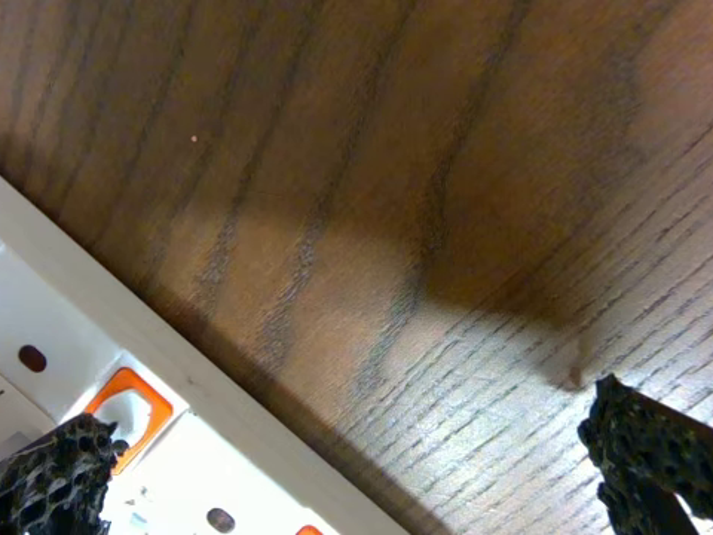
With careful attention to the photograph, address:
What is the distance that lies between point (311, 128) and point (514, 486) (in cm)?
9.5

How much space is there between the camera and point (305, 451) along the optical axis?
12.0 cm

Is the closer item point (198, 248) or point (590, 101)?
point (590, 101)

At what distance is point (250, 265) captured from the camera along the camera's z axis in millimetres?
111

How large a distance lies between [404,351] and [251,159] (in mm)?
55

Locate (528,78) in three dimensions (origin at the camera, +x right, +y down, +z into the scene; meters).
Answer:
(0.032, -0.035, 0.091)

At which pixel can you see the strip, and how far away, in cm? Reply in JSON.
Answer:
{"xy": [23, 321], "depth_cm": 10.1}

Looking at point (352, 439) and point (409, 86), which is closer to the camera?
point (409, 86)

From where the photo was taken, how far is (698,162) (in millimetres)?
91

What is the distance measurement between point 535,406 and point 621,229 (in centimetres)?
4.2

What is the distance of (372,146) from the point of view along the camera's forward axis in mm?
99

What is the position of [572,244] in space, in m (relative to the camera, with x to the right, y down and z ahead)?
(0.043, -0.005, 0.098)

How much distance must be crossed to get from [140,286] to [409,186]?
0.232 ft

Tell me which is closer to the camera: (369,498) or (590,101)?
(590,101)

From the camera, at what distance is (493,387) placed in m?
0.11

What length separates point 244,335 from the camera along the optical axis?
117mm

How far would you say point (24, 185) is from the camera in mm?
115

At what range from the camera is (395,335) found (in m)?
0.11
